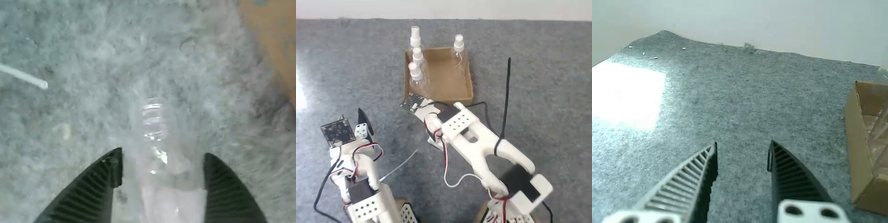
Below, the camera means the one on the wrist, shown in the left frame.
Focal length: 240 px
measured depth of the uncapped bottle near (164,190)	5.8 inches
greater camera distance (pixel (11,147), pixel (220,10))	pixel (11,147)
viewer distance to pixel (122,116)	5.7 inches
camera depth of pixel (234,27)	5.2 inches
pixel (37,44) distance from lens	5.3 inches
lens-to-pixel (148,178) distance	5.8 inches
